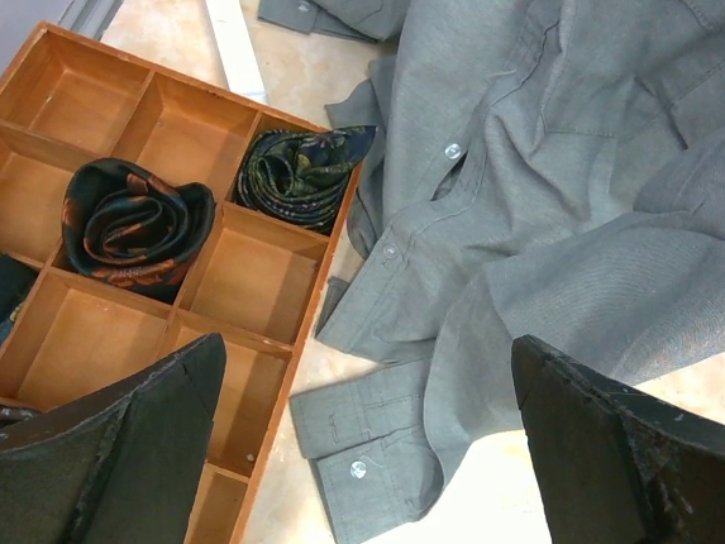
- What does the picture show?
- A gripper's two dark fingers are over a light surface with a crumpled grey button-up shirt and a divided wooden box holding rolled patterned fabric.
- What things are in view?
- There is a grey shirt, a wooden box with compartments, rolled dark patterned fabrics, a white strip-shaped object and two dark gripper fingers.
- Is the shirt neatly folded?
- No, it is lying loose and crumpled.
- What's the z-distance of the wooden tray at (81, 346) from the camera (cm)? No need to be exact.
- 34 cm
